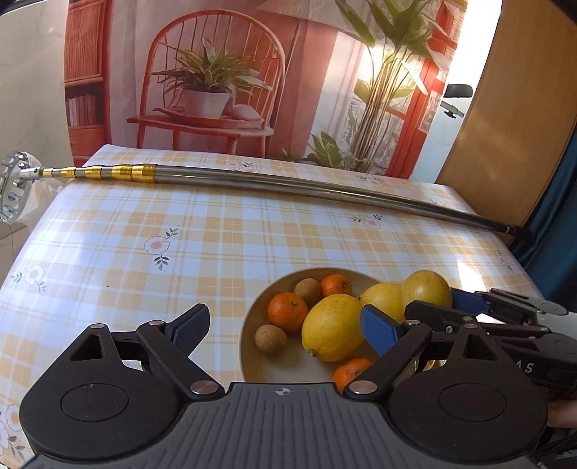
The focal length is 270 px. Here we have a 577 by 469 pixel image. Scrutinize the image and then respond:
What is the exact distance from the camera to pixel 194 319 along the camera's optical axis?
116mm

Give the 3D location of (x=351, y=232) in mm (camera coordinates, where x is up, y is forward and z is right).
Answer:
(17, 392, 100)

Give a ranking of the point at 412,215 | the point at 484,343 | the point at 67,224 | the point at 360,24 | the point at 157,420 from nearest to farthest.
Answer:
the point at 157,420
the point at 484,343
the point at 67,224
the point at 412,215
the point at 360,24

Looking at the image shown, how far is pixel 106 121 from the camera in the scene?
668 mm

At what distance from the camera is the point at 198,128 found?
0.741m

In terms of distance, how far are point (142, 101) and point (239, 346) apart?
0.791 metres

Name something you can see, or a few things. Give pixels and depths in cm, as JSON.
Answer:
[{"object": "yellow plaid tabletop", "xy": [126, 245], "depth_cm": 28.4}, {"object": "shallow beige bowl", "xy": [249, 325], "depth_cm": 21.9}, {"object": "big yellow lemon", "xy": [332, 332], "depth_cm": 19.9}]

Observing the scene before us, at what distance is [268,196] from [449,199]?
1.586ft

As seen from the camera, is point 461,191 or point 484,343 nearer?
point 484,343

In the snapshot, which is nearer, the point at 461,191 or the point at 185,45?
the point at 185,45

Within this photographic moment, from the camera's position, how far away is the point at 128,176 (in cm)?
36.7

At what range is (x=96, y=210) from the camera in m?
0.315

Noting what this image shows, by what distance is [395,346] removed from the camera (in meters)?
0.079

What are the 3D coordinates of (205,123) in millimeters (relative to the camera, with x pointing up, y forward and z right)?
(362, 734, -234)

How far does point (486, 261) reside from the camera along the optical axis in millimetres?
418

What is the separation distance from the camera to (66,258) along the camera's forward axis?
0.245 metres

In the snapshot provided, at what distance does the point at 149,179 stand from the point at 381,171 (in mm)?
731

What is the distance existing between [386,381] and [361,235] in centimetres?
34.7
